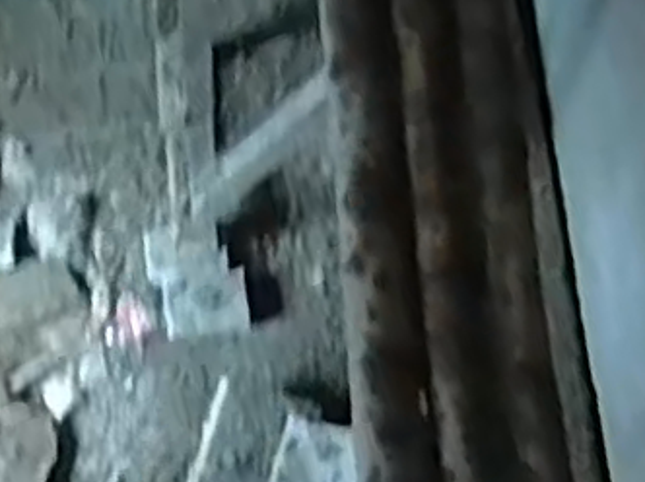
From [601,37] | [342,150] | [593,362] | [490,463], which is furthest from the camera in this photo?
[593,362]

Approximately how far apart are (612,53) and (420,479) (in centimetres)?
124.6

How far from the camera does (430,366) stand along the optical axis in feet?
4.824

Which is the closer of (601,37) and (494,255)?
(494,255)

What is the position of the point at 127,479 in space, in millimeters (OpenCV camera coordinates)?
(-483, 590, 2901)

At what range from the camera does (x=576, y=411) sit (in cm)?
286.0

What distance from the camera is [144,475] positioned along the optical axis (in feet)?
9.515

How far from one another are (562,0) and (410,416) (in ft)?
5.635

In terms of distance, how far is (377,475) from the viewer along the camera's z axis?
55.41 inches

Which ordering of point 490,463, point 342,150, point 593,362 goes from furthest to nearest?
point 593,362, point 342,150, point 490,463

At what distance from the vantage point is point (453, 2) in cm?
169.0

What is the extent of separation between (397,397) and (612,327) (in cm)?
120.2

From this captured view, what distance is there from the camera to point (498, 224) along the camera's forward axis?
1.502 metres

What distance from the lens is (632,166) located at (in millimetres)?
2299

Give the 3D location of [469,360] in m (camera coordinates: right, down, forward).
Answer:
(0.186, 0.152, 1.470)

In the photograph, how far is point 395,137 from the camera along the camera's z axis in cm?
158.0

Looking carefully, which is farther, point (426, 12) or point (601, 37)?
point (601, 37)

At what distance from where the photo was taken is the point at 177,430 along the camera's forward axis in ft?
9.621

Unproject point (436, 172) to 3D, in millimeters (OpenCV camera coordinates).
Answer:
(151, -91, 1544)

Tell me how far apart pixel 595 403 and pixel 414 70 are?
1494 millimetres

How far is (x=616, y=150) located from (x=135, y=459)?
139.6cm

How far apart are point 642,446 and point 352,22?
3.751 feet
